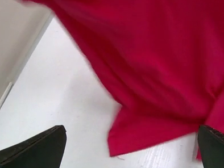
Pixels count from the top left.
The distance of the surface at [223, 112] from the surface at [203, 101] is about 38 mm.
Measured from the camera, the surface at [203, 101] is 361 mm away.
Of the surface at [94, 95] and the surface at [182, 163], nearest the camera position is the surface at [182, 163].
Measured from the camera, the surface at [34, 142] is 112 mm away.
